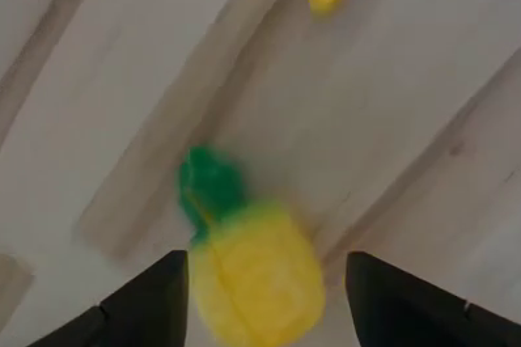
In reality, the green leaf at (212, 186) is 0.024 m wide.
